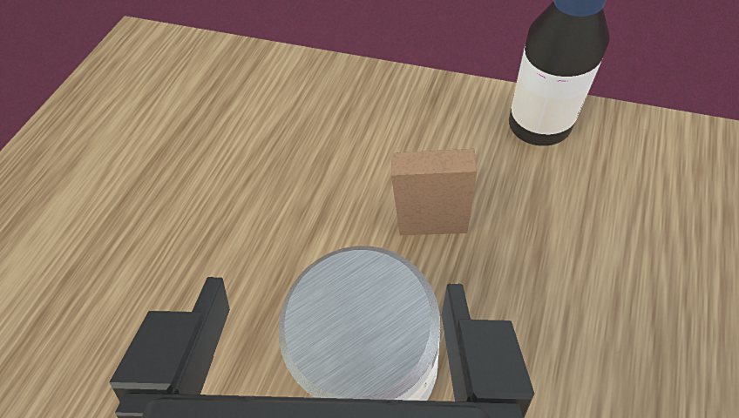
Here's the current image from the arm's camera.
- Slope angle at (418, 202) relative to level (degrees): 90°
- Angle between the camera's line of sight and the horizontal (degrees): 59°
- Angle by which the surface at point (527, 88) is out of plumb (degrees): 0°
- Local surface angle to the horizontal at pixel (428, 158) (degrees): 0°
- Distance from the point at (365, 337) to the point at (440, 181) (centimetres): 11.6cm
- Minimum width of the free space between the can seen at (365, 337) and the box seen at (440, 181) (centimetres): 5.8cm
